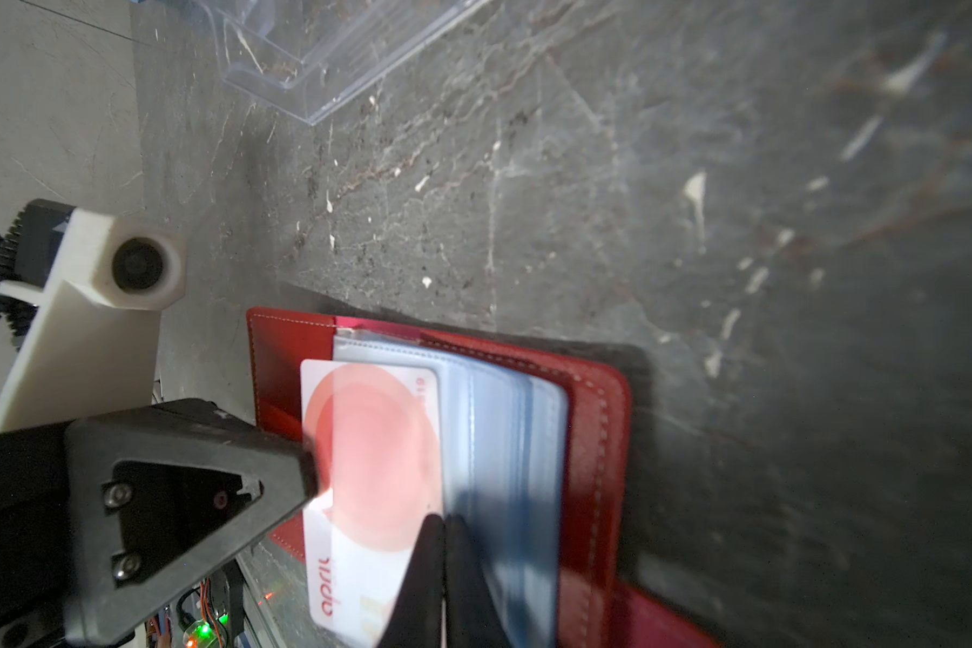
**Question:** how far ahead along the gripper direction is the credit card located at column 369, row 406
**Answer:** 0.023 m

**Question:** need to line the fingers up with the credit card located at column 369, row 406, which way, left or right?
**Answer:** left

